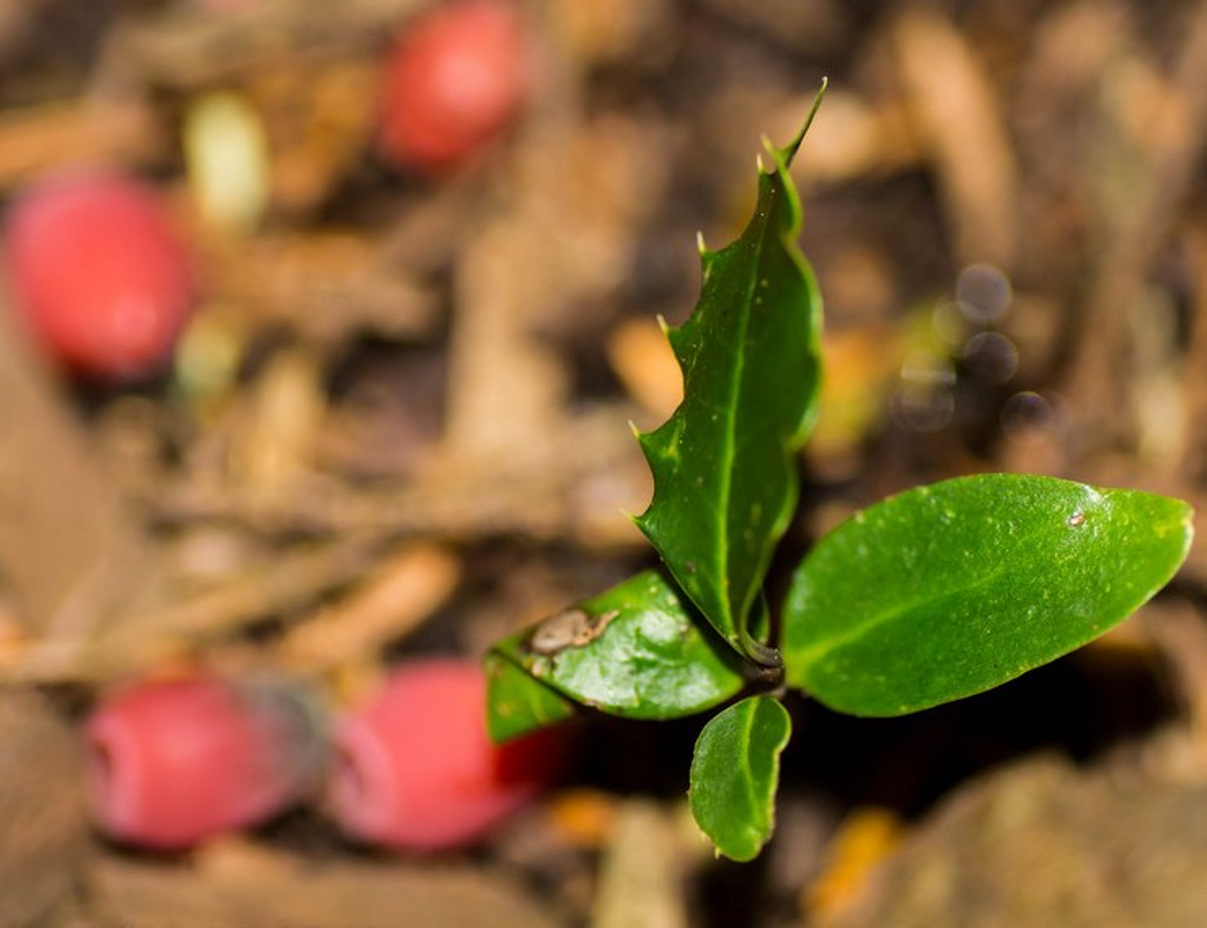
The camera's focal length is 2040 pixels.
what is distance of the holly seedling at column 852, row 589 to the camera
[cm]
Approx. 9.6 cm
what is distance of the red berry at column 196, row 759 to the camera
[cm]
Approx. 11.8 cm
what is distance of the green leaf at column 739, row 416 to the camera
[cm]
Approx. 9.2 cm
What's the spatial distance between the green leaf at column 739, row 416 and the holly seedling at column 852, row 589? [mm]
Approx. 11 mm
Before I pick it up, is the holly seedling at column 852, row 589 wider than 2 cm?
Yes
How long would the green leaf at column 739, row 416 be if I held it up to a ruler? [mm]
Approx. 25 mm
